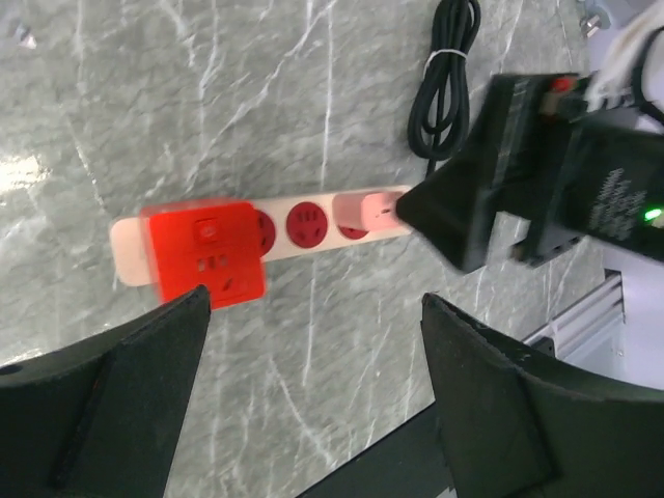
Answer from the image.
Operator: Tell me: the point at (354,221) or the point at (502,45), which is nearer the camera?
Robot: From the camera's viewpoint, the closer of the point at (354,221) and the point at (502,45) is the point at (354,221).
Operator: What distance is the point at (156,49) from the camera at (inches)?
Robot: The camera depth at the point at (156,49) is 11.0 inches.
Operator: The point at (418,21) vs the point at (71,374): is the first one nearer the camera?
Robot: nope
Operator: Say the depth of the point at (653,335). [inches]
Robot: The point at (653,335) lies at roughly 24.7 inches from the camera.
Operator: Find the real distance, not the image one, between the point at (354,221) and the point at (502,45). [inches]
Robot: A straight line from the point at (354,221) to the point at (502,45) would be 11.9 inches long.
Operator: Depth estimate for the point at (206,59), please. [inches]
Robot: The range from the camera to the point at (206,59) is 11.7 inches.
